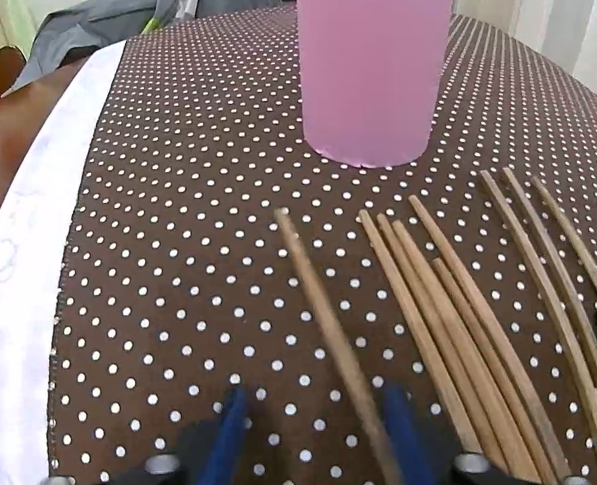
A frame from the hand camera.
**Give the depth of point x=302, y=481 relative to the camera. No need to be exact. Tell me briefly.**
I'd estimate 97 millimetres.

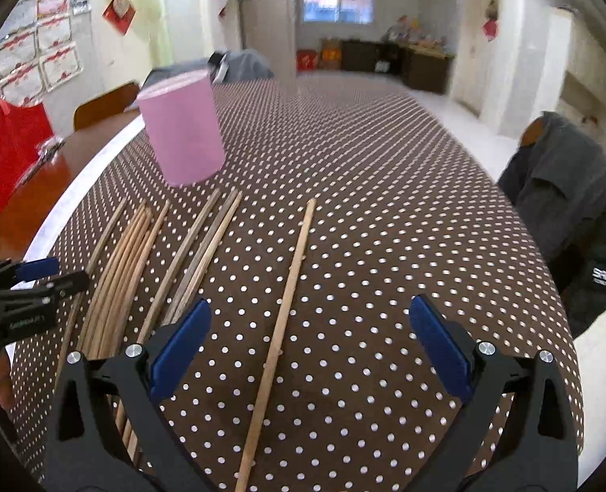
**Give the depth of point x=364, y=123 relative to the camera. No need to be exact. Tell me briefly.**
I'd estimate 335 millimetres.

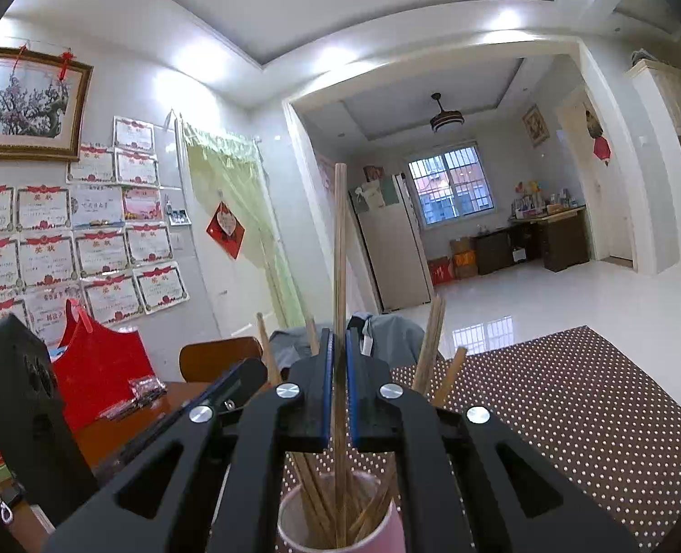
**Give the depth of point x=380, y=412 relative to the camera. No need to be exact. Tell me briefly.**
I'd estimate 77 millimetres.

